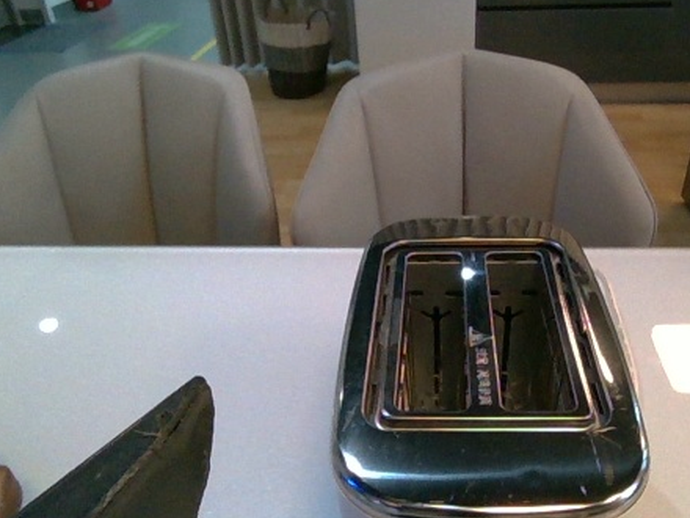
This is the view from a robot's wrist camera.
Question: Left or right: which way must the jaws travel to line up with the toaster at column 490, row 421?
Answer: right

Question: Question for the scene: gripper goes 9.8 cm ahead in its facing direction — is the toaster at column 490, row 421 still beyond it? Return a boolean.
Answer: true

